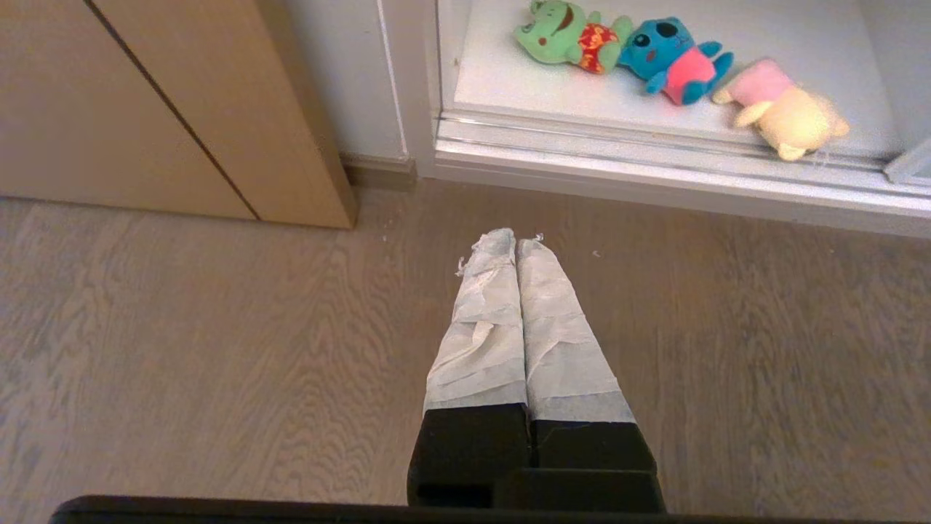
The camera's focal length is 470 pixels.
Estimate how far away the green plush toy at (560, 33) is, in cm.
83.4
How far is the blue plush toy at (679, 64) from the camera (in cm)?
81.9
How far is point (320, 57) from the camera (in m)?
0.619
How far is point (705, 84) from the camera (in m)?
0.802
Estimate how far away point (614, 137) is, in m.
0.839
